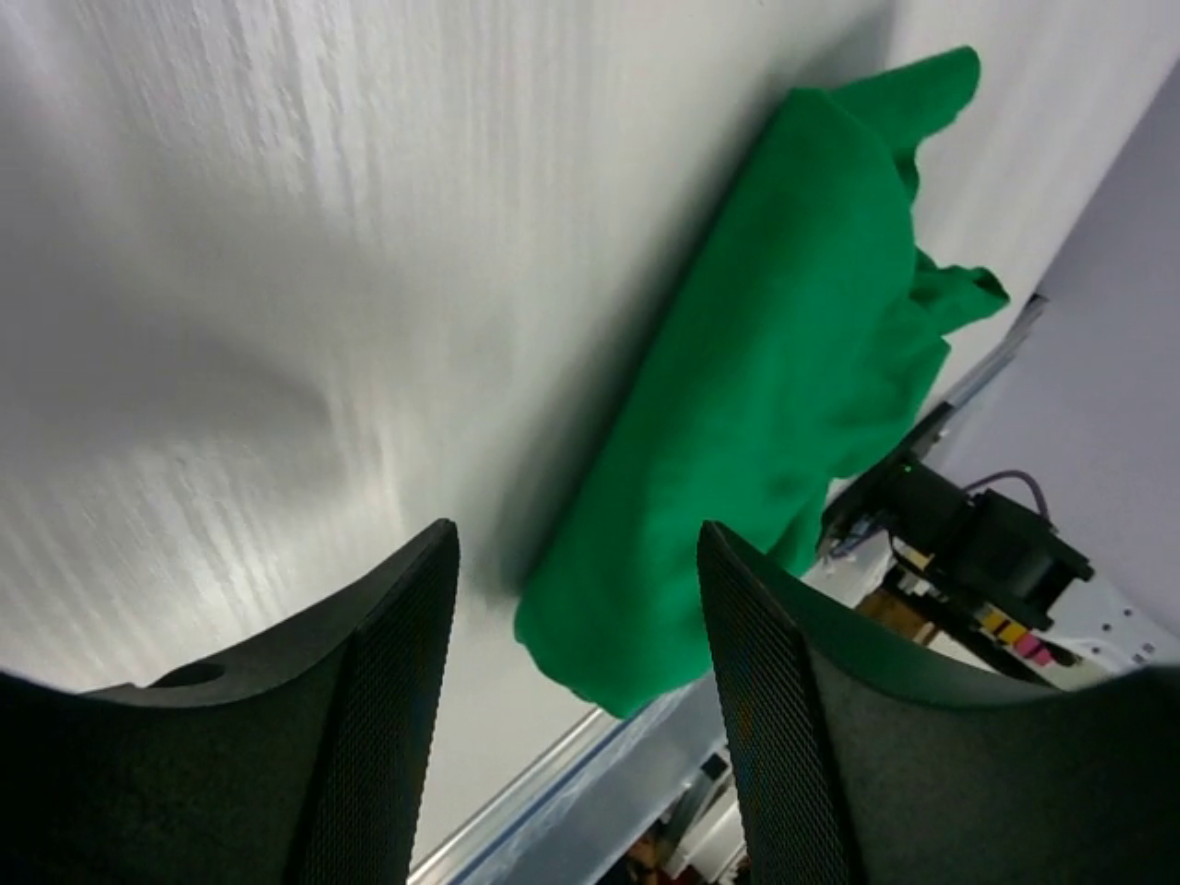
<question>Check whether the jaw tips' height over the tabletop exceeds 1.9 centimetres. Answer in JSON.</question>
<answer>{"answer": true}</answer>
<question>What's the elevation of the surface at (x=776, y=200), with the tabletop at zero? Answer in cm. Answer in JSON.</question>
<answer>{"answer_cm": 1.8}</answer>
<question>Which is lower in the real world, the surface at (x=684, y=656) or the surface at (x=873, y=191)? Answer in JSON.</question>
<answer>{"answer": "surface at (x=873, y=191)"}</answer>
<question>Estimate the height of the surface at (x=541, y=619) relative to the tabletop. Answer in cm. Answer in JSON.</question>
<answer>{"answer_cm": 2.3}</answer>
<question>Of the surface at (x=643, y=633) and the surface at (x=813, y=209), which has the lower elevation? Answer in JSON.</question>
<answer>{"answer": "surface at (x=813, y=209)"}</answer>
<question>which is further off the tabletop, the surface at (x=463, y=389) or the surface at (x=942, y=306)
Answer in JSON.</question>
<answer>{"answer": "surface at (x=942, y=306)"}</answer>
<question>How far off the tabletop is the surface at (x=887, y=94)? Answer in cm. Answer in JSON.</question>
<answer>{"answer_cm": 1.9}</answer>
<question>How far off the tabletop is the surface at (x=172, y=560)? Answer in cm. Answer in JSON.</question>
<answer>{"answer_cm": 0.0}</answer>
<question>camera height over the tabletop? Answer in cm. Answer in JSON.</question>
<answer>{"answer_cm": 10.3}</answer>
